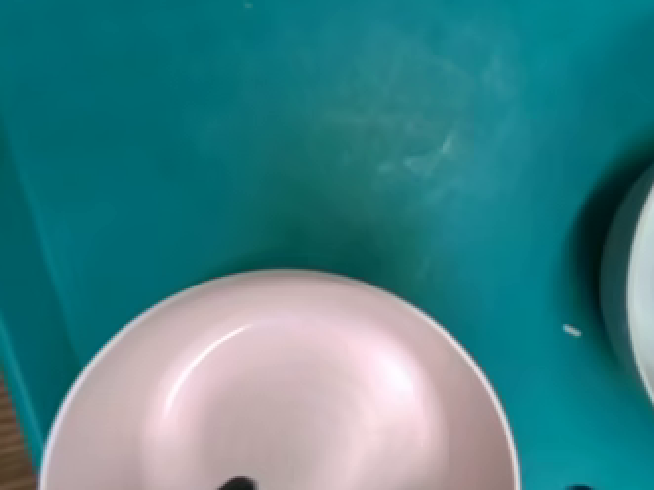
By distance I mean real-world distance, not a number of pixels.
Input: Measure how far the spot at <354, 413> and the spot at <435, 224> are from each other.
Output: The 3D distance between the spot at <354, 413> and the spot at <435, 224> comes to 2.6 in.
Input: Please tell me the depth of the spot at <653, 236> as seen from the camera.
Output: The z-distance from the camera to the spot at <653, 236> is 7.8 in.
Input: The spot at <182, 170> to the spot at <113, 42>, how far?
Output: The direct distance between the spot at <182, 170> and the spot at <113, 42> works out to 1.7 in.
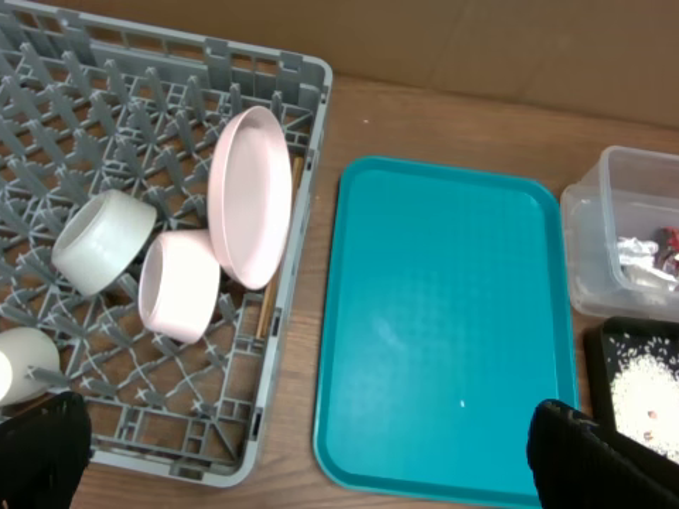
Input: Measure how far the spot at <57, 34> and the spot at <4, 311> are from each other.
Output: The 3D distance between the spot at <57, 34> and the spot at <4, 311> comes to 15.0 in.
Input: Please tell me the depth of the spot at <678, 82> as seen from the camera.
Output: The z-distance from the camera to the spot at <678, 82> is 26.2 in.
Input: The spot at <678, 82> to the spot at <426, 108>, how far?
Output: The direct distance between the spot at <678, 82> and the spot at <426, 108> works out to 13.5 in.
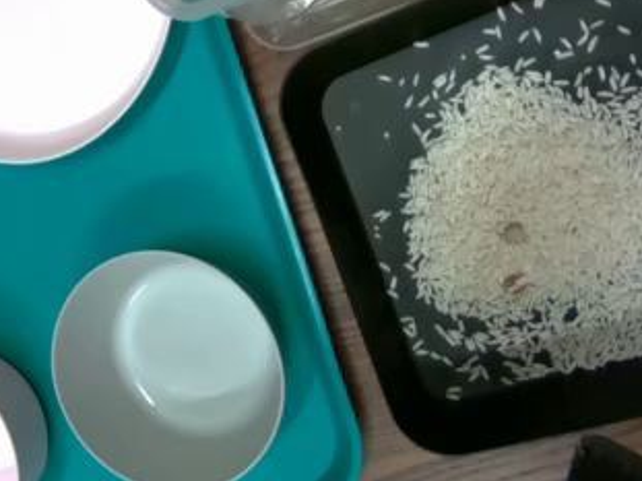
Input: Measure how far the spot at <17, 5> and the spot at <15, 81> are from each other.
Output: The 3D distance between the spot at <17, 5> and the spot at <15, 81> comes to 1.6 in.
Input: Please tell me the depth of the spot at <473, 465> as seen from the camera.
Output: The z-distance from the camera to the spot at <473, 465> is 13.5 in.
Input: The spot at <316, 67> to the spot at <248, 455>, how far?
Output: The direct distance between the spot at <316, 67> and the spot at <248, 455> works out to 7.3 in.
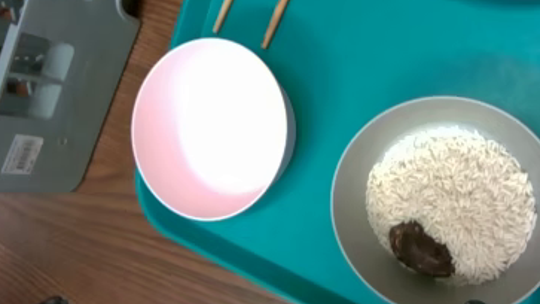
Input: Measure how far the spot at <220, 268> and the spot at <223, 0> are from each other.
Output: The 3D distance between the spot at <220, 268> and the spot at <223, 0> comes to 8.0 in.
Input: Please tell me the depth of the spot at <182, 249> as seen from the camera.
Output: The z-distance from the camera to the spot at <182, 249> is 15.1 in.
Input: The spot at <182, 249> to the spot at <344, 222>, how far?
Output: The direct distance between the spot at <182, 249> and the spot at <344, 222> works out to 6.1 in.
